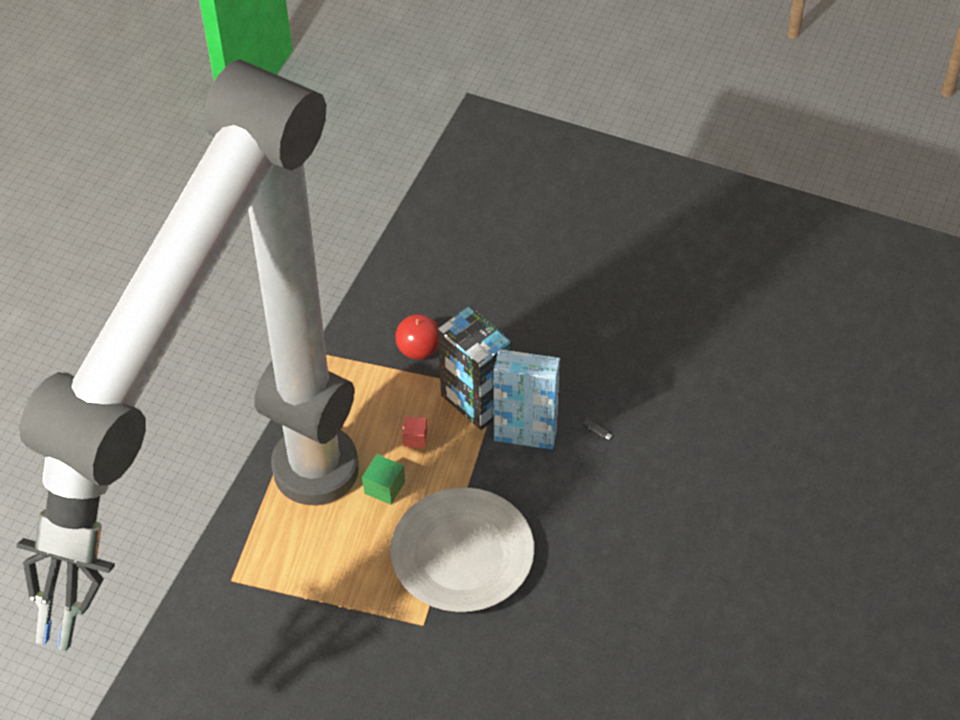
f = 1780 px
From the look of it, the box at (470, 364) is 2.54 metres from the camera.
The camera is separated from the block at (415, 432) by 2.61 metres.
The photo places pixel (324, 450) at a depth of 2.51 metres.
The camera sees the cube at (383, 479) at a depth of 2.54 metres.
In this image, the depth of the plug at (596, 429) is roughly 2.64 metres.
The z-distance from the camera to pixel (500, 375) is 2.50 metres.
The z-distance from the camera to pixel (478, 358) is 2.52 metres.
